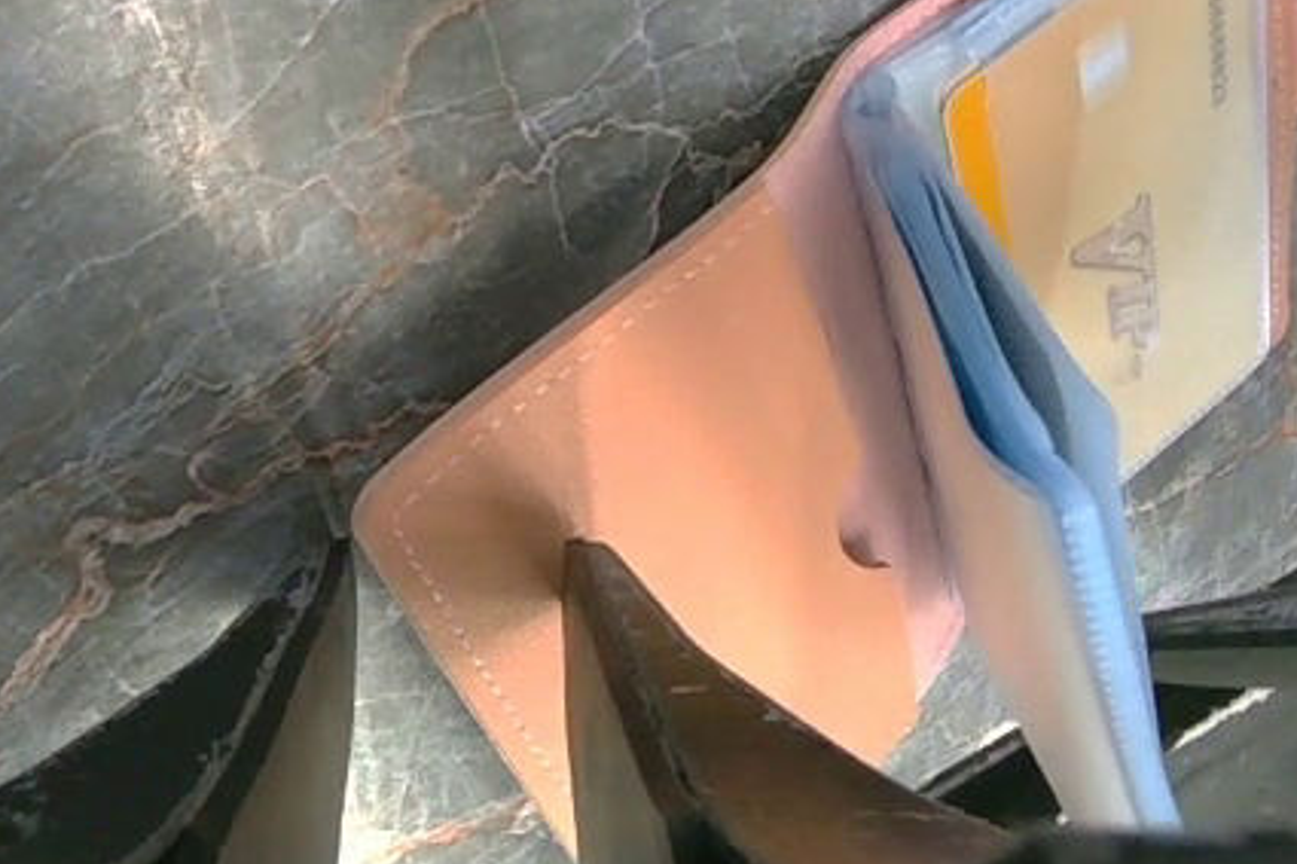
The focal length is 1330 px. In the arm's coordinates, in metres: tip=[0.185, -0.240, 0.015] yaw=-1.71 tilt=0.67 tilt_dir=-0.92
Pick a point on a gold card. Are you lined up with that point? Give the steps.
Gold card: pixel (1112, 117)
Going straight down, the gripper lands at: (446, 566)
Error right in the image ≈ 0.100 m
Error up in the image ≈ 0.042 m
Image right, in the arm's axes = (cos(yaw), sin(yaw)) = (cos(-1.71), sin(-1.71)) = (-0.139, -0.990)
Image up, in the arm's axes = (-sin(yaw), cos(yaw)) = (0.990, -0.139)
Move = error right × image right + error up × image up = 0.100 × (-0.139, -0.990) + 0.042 × (0.990, -0.139) = (0.028, -0.105) m
New position = tip + move = (0.185, -0.240) + (0.028, -0.105) = (0.213, -0.345) m
Distance to move = √(0.028² + (-0.105)²) = 0.109 m
Lined up (within 0.02 m)? 0.109 ≥ 0.02, so no
